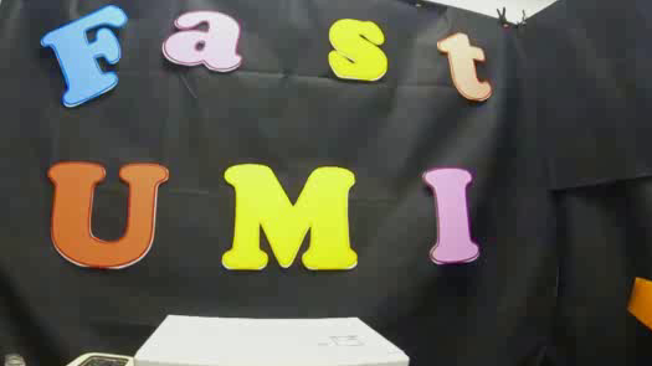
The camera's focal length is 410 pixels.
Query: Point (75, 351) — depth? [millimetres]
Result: about 725 mm
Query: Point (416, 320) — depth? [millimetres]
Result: about 993 mm
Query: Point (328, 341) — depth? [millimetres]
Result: about 597 mm
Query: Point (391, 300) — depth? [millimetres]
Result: about 981 mm
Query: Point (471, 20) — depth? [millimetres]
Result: about 1292 mm
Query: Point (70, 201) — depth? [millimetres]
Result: about 800 mm
